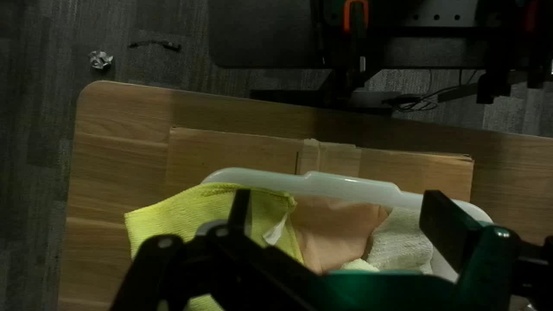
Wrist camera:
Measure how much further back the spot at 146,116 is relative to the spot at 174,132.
0.256 metres.

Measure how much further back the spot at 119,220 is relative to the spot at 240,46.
0.216 metres.

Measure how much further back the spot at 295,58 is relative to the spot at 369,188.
0.134 metres.

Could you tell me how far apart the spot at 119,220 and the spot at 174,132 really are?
0.350 metres.

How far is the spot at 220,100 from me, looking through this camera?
0.644 metres.

